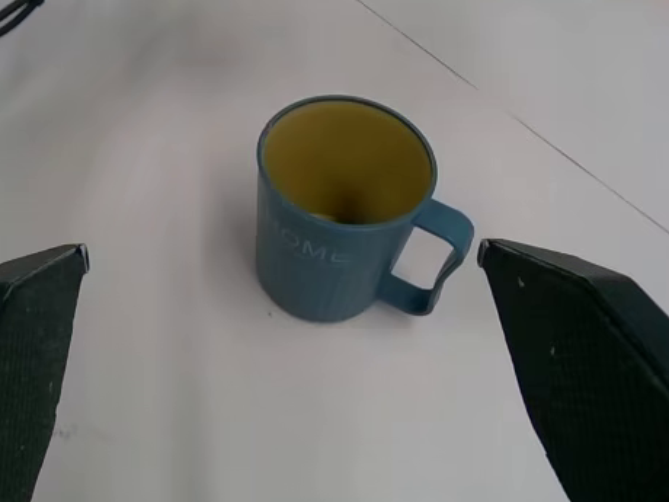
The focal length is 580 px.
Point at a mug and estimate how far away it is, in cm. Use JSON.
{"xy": [333, 252], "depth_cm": 24.3}
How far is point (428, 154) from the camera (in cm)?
24.8
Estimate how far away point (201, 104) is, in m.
0.409
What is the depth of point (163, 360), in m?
0.297
